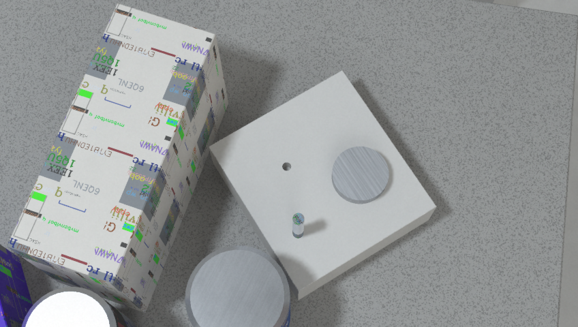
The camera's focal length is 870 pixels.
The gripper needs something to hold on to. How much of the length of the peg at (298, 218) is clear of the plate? 5 cm
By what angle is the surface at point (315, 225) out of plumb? 90°
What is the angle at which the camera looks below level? 72°
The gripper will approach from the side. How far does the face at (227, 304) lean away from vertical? 90°
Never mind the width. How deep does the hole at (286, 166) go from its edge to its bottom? 1 cm
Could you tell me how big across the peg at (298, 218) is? 1 cm
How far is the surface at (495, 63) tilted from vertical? 90°
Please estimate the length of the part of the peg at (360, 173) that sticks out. 1 cm
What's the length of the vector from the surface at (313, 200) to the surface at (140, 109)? 16 cm
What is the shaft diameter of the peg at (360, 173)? 5 cm
